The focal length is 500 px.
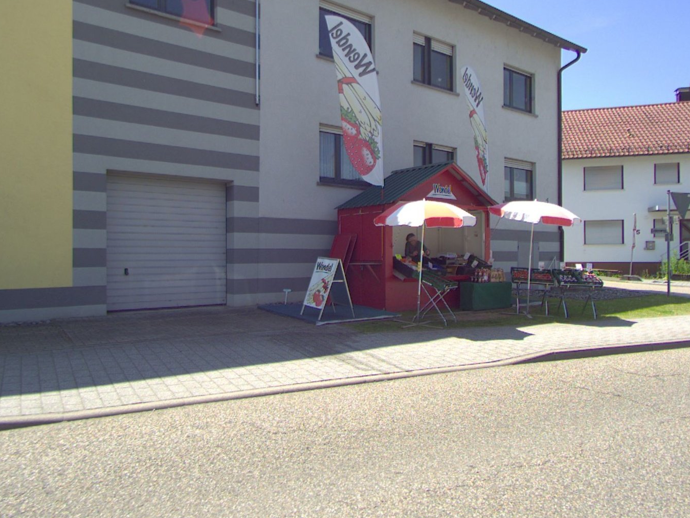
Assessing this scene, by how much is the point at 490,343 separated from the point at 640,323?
3821 millimetres

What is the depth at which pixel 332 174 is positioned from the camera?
38.6 feet

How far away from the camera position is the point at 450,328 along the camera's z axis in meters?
8.40

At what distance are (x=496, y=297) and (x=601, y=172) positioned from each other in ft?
65.8

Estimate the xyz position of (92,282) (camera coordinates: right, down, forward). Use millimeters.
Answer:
(-4310, 394, 8272)

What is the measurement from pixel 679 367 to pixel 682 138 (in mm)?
24825

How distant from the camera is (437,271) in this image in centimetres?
1067

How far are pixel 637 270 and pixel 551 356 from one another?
2390cm

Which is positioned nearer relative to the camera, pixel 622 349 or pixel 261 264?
pixel 622 349

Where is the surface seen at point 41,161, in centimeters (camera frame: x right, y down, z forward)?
(-493, -152, 774)

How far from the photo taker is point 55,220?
7.87m

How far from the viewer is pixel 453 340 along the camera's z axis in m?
7.50

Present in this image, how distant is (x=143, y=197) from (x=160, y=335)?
11.6ft

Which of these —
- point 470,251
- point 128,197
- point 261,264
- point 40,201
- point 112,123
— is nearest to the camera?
point 40,201

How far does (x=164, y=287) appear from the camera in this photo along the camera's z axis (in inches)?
372

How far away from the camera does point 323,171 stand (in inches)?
471

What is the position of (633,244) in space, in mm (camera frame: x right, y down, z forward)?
(14837, -734, 27534)

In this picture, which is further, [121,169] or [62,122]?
[121,169]

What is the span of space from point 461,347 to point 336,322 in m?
2.13

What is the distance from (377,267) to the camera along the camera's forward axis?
10.0 m

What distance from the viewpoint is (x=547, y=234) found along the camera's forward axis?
56.8ft

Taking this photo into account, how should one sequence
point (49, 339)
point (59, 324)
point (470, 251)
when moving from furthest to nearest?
point (470, 251), point (59, 324), point (49, 339)
